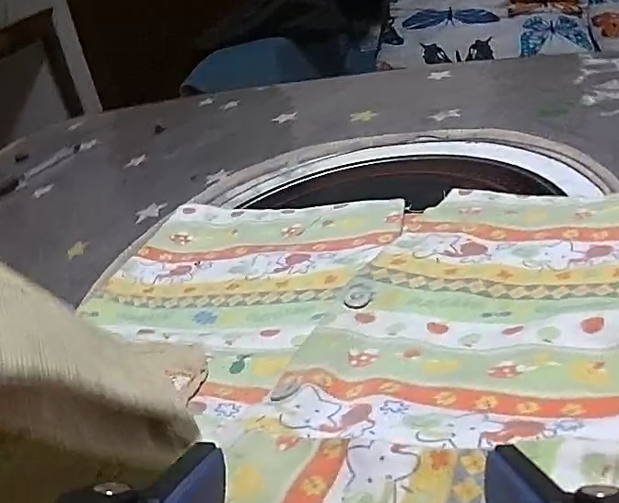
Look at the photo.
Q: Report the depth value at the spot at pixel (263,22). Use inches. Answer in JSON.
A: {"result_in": 64.9}
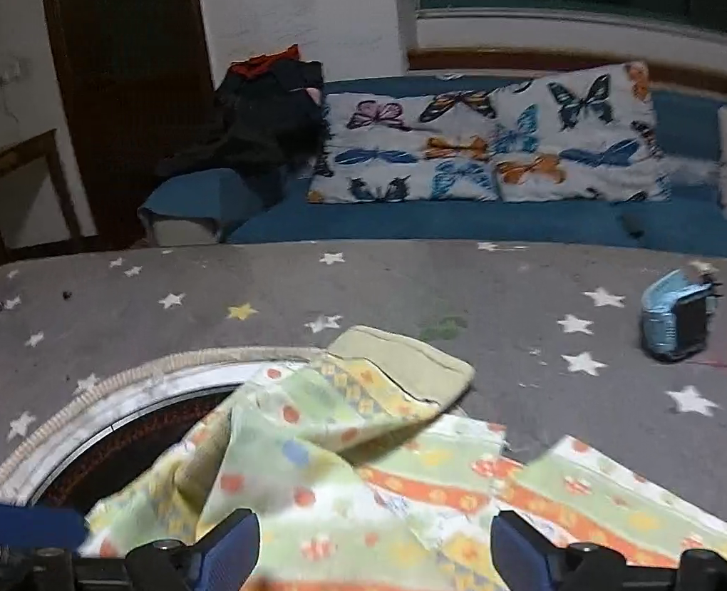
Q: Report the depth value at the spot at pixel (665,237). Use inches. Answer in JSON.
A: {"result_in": 50.8}
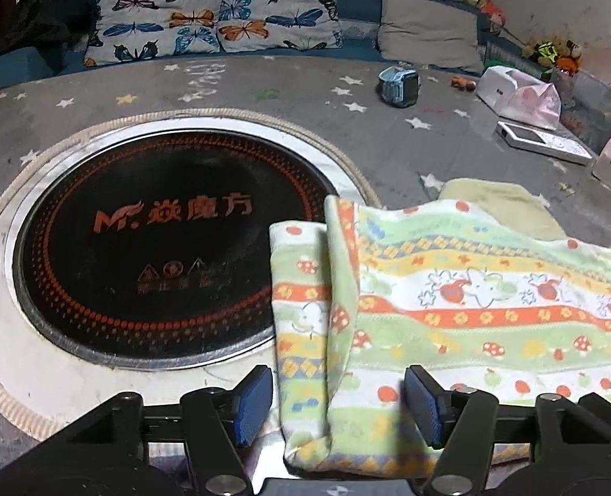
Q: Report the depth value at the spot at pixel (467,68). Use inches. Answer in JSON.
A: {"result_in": 69.0}
